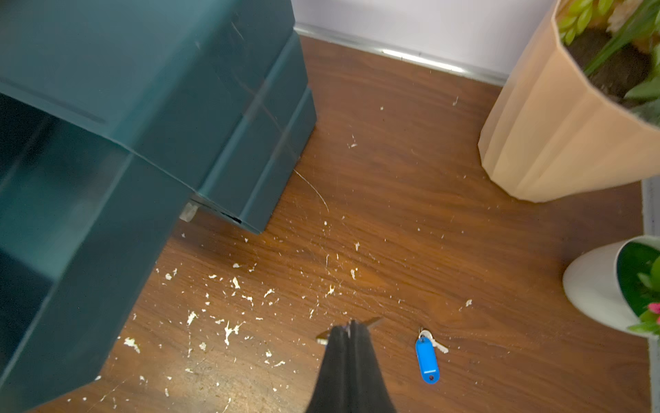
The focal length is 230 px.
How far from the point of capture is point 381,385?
6.3 centimetres

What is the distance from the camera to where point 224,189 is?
0.236 meters

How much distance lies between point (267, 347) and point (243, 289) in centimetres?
7.9

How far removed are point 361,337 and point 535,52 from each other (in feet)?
0.963

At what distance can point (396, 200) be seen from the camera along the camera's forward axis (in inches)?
14.62

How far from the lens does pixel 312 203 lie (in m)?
0.373

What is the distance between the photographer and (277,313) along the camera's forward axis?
0.319 meters

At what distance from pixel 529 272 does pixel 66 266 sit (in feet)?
1.567

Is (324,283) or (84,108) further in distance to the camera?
(324,283)

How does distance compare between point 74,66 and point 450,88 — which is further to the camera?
point 450,88

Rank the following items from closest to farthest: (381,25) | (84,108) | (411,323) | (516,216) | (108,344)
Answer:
(84,108) → (108,344) → (411,323) → (516,216) → (381,25)

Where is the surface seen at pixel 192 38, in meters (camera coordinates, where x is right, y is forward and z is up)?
(-0.106, 0.171, 0.116)

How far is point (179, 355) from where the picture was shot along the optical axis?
0.306m

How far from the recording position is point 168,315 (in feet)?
1.059

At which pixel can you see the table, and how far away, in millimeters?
(411, 179), 383 millimeters

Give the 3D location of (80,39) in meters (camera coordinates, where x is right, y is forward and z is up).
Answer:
(-0.184, 0.165, 0.112)

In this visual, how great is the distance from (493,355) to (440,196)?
0.692ft

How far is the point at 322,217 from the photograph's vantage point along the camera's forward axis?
365 mm

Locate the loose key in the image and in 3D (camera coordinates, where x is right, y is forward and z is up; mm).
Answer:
[426, 359], at (112, 287, -176)
